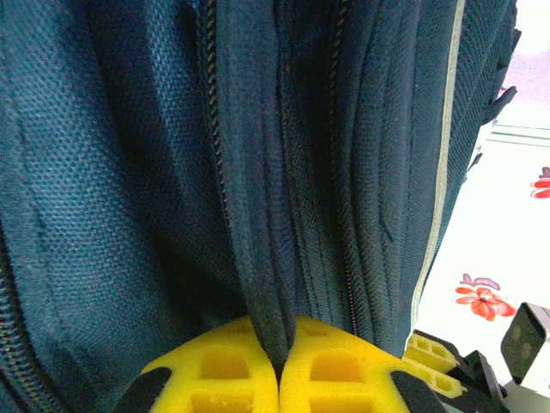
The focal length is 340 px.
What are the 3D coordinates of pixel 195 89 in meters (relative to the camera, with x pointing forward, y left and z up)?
(0.061, 0.014, 0.021)

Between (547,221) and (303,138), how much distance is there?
0.822m

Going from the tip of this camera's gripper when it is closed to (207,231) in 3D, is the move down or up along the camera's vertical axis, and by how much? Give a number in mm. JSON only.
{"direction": "up", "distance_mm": 24}

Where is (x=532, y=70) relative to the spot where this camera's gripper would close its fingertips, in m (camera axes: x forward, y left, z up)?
(0.444, -0.414, 0.248)

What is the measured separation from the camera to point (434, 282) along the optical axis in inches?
30.17

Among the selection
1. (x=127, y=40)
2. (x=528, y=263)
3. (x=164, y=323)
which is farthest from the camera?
(x=528, y=263)

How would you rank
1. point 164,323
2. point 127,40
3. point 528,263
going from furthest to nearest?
point 528,263 → point 164,323 → point 127,40

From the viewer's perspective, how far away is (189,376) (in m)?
0.061

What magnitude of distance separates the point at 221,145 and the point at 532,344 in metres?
0.239

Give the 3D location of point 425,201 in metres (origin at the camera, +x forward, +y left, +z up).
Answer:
(0.098, -0.044, 0.001)

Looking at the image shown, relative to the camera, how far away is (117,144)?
6.5 centimetres

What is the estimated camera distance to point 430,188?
9.8cm

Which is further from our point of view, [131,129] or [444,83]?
[444,83]

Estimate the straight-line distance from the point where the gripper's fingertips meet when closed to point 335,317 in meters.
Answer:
0.016

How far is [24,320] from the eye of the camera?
0.220 ft

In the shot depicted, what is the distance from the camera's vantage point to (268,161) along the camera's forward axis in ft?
0.212

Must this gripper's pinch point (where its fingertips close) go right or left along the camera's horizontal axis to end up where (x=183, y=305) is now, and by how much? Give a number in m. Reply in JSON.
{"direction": "left", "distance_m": 0.025}

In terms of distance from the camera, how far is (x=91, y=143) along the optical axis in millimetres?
62

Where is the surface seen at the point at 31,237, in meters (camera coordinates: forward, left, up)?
(0.062, 0.046, -0.006)

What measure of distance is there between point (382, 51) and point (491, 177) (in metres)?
0.830

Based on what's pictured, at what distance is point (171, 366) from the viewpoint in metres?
0.064

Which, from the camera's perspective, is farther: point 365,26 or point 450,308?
point 450,308

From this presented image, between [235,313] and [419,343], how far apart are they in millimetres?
216

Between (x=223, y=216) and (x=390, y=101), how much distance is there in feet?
0.143

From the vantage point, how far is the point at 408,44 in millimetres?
69

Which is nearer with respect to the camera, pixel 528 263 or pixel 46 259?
pixel 46 259

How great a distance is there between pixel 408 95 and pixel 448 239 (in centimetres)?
79.4
